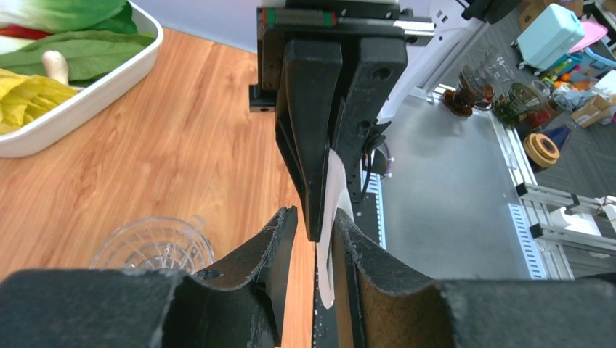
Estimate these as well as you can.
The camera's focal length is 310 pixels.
Question: Point [591, 176] vs point [423, 203]: how much deeper into the scene is the first? No need to be exact.
Answer: By about 180cm.

Question: Point [599, 96] to point [547, 175], how far? No need to be exact.
Answer: ~120cm

Question: Point [599, 96] — depth? No need to be exact.
Answer: I'd say 276cm.

Question: Is point [507, 112] nearer to the point the photo was taken from than point [547, 175]? True or false?
Answer: True

Question: Along the viewing direction, how far away is point [250, 134]? No need to be exact.
Answer: It's roughly 61cm from the lens.

Question: Estimate how far point [574, 232] lies from point [250, 134] in the physical scene. No need to be exact.
Answer: It's about 77cm.

